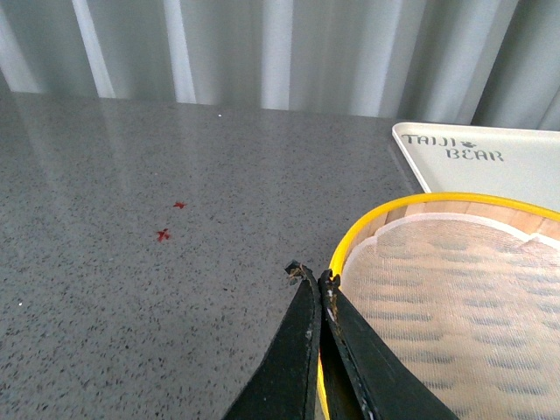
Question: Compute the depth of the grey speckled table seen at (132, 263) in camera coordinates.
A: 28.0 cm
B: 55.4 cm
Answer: A

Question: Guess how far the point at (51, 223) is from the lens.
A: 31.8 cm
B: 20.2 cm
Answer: A

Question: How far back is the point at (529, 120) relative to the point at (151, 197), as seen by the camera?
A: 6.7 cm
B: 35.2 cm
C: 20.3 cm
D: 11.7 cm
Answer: C

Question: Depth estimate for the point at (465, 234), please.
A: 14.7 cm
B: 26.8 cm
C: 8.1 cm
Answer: B

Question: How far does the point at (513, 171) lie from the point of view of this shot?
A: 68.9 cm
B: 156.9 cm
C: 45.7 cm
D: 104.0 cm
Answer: C

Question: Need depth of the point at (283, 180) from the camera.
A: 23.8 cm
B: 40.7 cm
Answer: B

